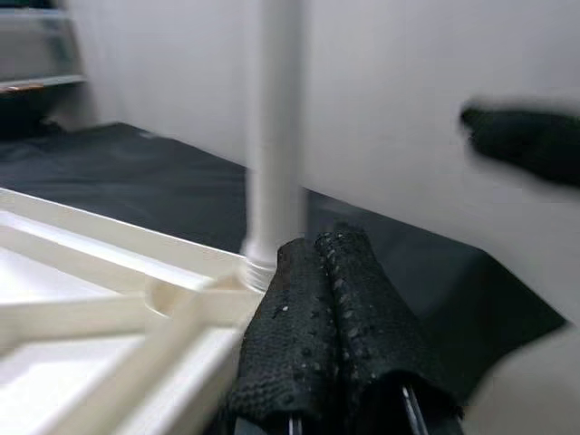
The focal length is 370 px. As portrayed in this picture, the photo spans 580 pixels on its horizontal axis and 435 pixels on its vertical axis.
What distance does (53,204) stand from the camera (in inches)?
19.15

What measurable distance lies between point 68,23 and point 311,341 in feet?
3.806

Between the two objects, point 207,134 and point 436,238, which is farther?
point 207,134

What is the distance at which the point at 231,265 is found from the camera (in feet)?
1.129

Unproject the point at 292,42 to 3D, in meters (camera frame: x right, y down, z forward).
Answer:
(0.000, -0.116, 0.244)

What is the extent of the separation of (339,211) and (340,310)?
507 millimetres

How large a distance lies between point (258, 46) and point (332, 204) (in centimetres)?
36.7

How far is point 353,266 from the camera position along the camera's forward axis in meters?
0.077

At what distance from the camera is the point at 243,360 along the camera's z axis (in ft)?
0.204

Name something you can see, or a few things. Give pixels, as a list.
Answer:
- rail (110, 314)

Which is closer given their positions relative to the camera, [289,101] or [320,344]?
[320,344]

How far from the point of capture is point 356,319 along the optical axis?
0.206ft

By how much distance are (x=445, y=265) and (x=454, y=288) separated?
0.128ft

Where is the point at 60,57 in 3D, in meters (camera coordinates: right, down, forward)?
(-0.592, -0.406, 0.934)

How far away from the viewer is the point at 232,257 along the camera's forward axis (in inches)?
13.37

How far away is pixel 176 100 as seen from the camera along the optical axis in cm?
85.2

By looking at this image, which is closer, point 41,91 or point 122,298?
point 122,298

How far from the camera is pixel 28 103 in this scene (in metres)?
0.932
